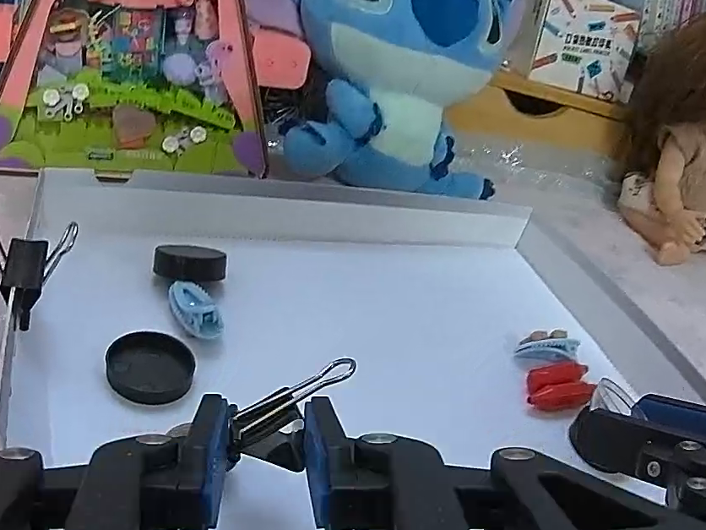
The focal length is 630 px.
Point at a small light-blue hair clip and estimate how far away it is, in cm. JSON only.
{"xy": [192, 303], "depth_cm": 26.3}
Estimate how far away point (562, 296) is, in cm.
35.4
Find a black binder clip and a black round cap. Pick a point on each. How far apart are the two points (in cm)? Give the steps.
Black binder clip: at (23, 265), depth ≈ 22.3 cm
Black round cap: at (149, 368), depth ≈ 23.2 cm
Gap in the image plane ≈ 6.1 cm
Depth gap = 23.2 - 22.3 = 0.9 cm
Total distance = √(gap in the image plane² + depth gap²) = √(6.1² + 0.9²) = 6.2 cm
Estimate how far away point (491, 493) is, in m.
0.09
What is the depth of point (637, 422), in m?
0.18
